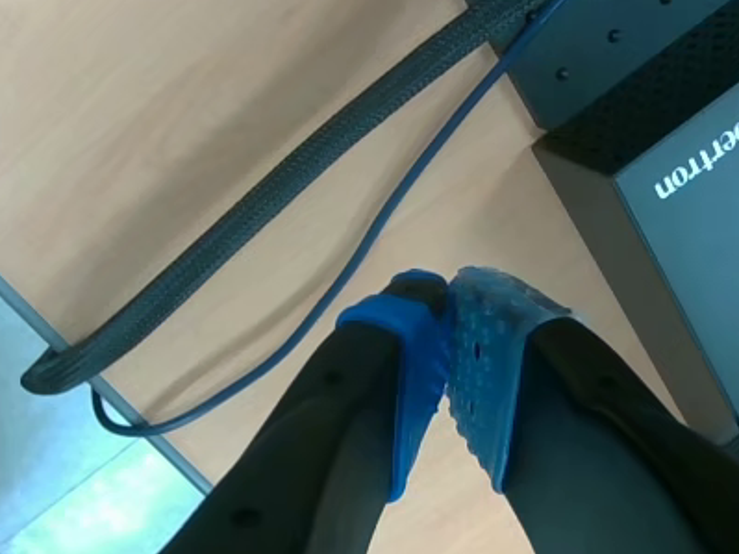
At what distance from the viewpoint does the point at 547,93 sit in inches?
13.30

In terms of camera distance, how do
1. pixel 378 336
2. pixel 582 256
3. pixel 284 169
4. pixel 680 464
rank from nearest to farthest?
pixel 680 464 → pixel 378 336 → pixel 284 169 → pixel 582 256

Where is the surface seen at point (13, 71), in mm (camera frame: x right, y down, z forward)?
(-144, -83, 295)

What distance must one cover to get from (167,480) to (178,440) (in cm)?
87.8

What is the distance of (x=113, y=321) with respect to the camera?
1.042ft

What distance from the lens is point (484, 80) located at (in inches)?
13.06

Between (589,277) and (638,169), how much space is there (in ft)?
0.359

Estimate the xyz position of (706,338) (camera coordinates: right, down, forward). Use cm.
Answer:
(14.7, 2.7, 31.5)

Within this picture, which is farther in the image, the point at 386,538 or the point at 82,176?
the point at 386,538

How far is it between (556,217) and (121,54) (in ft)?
0.711

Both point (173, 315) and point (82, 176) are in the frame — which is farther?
point (173, 315)

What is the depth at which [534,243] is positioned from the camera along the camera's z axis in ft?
1.212

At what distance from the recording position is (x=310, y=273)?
35.0 centimetres

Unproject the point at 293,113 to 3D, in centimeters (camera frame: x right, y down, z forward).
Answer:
(-3.4, -7.2, 32.4)

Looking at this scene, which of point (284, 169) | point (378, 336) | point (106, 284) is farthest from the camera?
point (106, 284)

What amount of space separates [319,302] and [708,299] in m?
0.175

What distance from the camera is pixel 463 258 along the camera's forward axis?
0.364 metres

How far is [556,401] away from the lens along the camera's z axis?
3.73 inches

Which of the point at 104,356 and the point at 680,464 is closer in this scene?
the point at 680,464

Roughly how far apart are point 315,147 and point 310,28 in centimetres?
5.5

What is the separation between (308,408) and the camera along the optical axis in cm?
8.7

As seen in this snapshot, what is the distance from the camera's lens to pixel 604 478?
8.4cm

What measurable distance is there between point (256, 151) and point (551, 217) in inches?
5.90
